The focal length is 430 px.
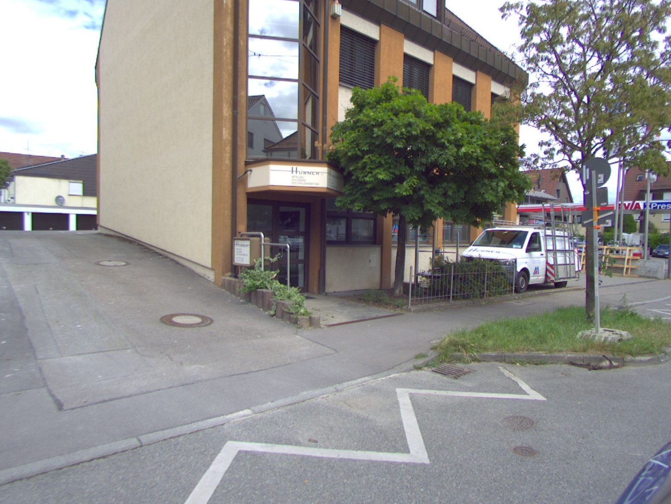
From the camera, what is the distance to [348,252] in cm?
1130

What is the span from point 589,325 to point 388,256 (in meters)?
6.15

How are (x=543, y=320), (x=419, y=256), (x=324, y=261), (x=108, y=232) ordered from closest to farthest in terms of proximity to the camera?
(x=543, y=320), (x=324, y=261), (x=419, y=256), (x=108, y=232)

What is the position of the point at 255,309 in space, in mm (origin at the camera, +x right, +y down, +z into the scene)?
(-1419, 982, 7592)

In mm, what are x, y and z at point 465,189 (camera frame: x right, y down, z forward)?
(2537, -1169, 8482)

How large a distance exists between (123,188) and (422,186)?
419 inches

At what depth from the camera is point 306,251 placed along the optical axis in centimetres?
1059

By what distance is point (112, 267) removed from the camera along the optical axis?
30.5 ft

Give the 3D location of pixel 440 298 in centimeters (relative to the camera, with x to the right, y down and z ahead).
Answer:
(242, 104, 1002)

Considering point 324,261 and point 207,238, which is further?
point 324,261

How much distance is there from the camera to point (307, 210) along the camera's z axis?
10519mm

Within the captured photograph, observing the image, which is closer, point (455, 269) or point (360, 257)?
point (455, 269)

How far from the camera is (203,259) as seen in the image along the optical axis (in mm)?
9542

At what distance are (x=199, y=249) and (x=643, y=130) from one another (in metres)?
8.80

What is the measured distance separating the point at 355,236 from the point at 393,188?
3.78m

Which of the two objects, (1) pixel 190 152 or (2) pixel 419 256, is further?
(2) pixel 419 256

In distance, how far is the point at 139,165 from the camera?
12.8 meters

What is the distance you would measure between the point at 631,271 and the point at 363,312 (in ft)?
70.2

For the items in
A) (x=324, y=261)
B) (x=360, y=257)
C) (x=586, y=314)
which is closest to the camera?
(x=586, y=314)

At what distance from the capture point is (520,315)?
8646 millimetres

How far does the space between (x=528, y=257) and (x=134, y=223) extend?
1197cm

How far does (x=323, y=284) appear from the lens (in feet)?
34.5

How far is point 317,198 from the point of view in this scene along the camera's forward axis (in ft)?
34.3
